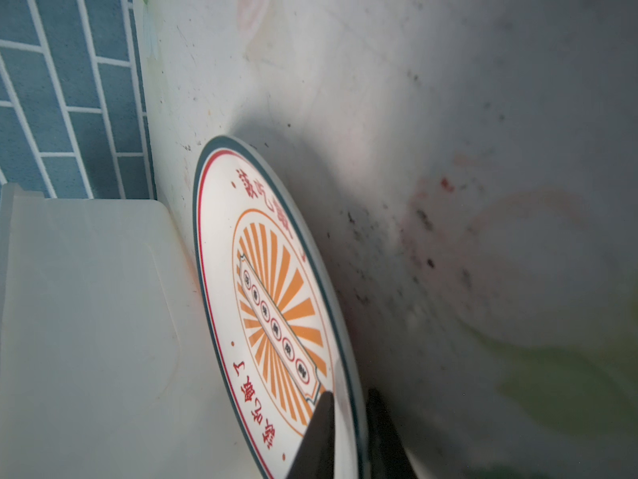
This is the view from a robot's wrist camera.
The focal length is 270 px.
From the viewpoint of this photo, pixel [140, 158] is 48.8 centimeters away.
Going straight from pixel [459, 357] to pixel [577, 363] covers 2.3 centimeters.
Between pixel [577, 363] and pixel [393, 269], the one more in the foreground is pixel [577, 363].
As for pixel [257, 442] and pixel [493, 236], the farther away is pixel [257, 442].
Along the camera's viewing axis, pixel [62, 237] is 30.6 centimeters out.
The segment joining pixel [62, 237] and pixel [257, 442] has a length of 28.6 centimeters.
